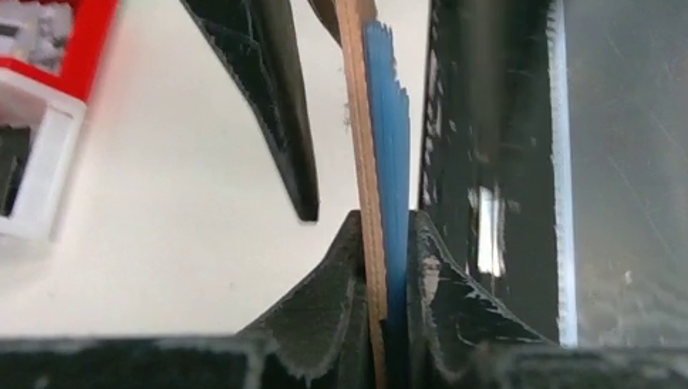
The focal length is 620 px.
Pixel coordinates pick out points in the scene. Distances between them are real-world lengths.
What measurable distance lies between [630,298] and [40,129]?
49.0 cm

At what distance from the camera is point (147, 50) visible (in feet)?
1.89

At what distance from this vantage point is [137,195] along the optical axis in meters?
0.53

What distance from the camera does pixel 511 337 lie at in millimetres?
81

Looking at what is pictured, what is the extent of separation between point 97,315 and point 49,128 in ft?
0.50

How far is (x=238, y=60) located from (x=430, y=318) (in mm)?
71

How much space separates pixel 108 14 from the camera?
22.09 inches

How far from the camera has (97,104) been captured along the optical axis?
0.56m

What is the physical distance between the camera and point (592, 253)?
495 millimetres

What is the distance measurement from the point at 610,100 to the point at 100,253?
0.46 metres

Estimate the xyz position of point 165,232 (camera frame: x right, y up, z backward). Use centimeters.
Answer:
(-14.3, -2.9, -51.7)

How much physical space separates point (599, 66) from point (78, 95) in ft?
1.52

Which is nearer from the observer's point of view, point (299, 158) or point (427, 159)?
point (299, 158)

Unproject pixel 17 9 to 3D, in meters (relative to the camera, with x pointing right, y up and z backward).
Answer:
(-0.294, 0.169, -0.569)

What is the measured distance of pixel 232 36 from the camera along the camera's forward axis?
4.88 inches

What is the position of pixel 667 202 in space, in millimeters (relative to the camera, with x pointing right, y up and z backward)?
(278, -7, -507)

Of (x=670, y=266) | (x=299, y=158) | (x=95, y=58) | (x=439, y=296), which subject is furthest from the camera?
(x=95, y=58)

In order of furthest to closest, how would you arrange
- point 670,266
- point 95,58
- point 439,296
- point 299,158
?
point 95,58
point 670,266
point 299,158
point 439,296

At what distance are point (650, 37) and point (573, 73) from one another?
9.2 cm

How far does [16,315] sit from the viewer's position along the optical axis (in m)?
0.50

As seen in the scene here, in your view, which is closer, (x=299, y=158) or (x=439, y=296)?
(x=439, y=296)

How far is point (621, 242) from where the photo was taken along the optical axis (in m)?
0.50

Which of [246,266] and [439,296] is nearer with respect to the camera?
[439,296]
